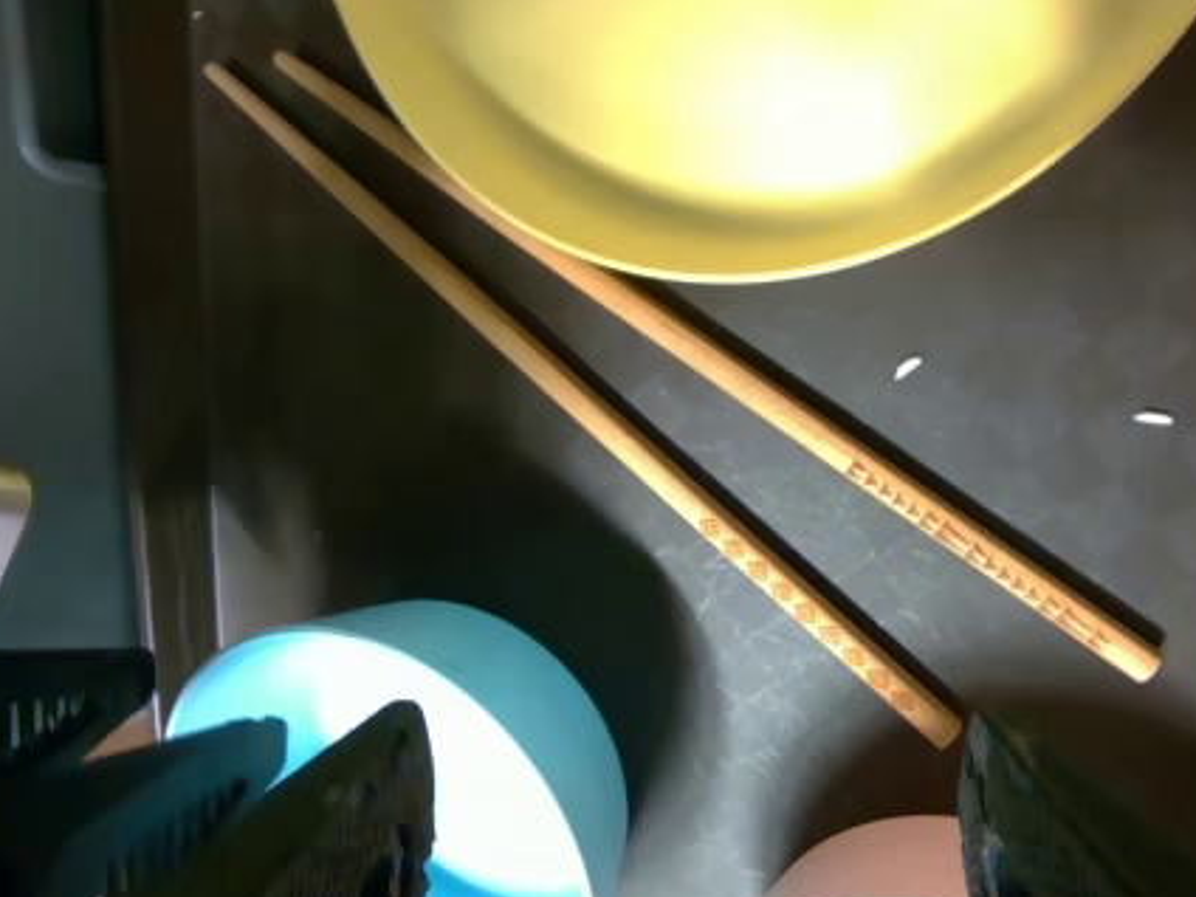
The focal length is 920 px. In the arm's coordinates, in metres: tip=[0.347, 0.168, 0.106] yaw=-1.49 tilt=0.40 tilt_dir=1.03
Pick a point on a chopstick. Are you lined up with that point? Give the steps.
Chopstick: pixel (1005, 565)
Going straight down, the gripper lands at: (855, 509)
Gap right in the image ≈ 0.031 m
Gap up in the image ≈ -0.009 m
Image right, in the arm's axes = (cos(yaw), sin(yaw)) = (cos(-1.49), sin(-1.49)) = (0.081, -0.997)
Image up, in the arm's axes = (-sin(yaw), cos(yaw)) = (0.997, 0.081)
Move = gap right × image right + gap up × image up = 0.031 × (0.081, -0.997) + (-0.009) × (0.997, 0.081) = (-0.006, -0.032) m
Target = tip + move = (0.347, 0.168) + (-0.006, -0.032) = (0.341, 0.136) m
Length of the move = √((-0.006)² + (-0.032)²) = 0.033 m
Lined up (within 0.02 m)? 0.033 ≥ 0.02, so no
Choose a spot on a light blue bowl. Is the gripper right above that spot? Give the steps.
Light blue bowl: pixel (528, 850)
Going straight down, the gripper lands at: (855, 509)
Gap right in the image ≈ -0.085 m
Gap up in the image ≈ -0.106 m
Image right, in the arm's axes = (cos(yaw), sin(yaw)) = (cos(-1.49), sin(-1.49)) = (0.081, -0.997)
Image up, in the arm's axes = (-sin(yaw), cos(yaw)) = (0.997, 0.081)
Move = gap right × image right + gap up × image up = -0.085 × (0.081, -0.997) + (-0.106) × (0.997, 0.081) = (-0.113, 0.076) m
Target = tip + move = (0.347, 0.168) + (-0.113, 0.076) = (0.234, 0.244) m
Length of the move = √((-0.113)² + 0.076²) = 0.136 m
Lined up (within 0.02 m)? 0.136 ≥ 0.02, so no
